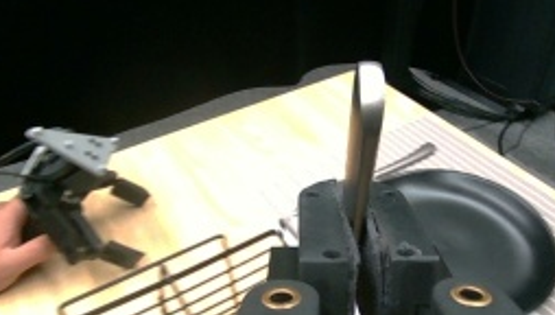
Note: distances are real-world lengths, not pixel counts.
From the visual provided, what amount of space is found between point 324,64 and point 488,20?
59.7 centimetres

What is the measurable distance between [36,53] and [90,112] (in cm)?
23.3

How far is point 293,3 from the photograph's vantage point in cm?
164.4

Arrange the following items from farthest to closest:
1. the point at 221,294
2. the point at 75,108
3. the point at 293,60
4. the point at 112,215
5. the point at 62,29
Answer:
the point at 293,60
the point at 75,108
the point at 62,29
the point at 112,215
the point at 221,294

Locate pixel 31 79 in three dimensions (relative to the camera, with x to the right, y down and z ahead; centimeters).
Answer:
(-65.9, -20.7, 133.3)

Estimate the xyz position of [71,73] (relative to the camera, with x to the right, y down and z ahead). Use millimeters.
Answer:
(-574, -233, 1380)

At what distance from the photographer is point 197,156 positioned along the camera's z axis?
2.093ft

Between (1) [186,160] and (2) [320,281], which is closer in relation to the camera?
(2) [320,281]

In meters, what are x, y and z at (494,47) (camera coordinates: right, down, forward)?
(0.768, -0.388, 1.650)

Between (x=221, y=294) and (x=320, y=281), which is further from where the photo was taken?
(x=221, y=294)

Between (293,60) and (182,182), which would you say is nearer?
(182,182)

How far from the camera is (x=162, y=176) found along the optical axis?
0.609 metres

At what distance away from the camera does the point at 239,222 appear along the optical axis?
540 millimetres

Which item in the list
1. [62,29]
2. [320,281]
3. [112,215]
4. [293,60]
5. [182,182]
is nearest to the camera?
[320,281]

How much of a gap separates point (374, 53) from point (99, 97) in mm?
1068

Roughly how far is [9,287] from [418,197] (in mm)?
441

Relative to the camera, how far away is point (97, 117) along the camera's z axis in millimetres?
1493

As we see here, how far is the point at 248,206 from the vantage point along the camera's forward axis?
21.98 inches

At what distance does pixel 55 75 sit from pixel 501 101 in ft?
4.985

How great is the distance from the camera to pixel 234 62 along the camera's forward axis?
1650mm

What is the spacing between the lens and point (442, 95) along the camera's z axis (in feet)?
6.045

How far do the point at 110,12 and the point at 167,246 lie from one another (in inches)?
40.27

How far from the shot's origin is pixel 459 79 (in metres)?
1.813
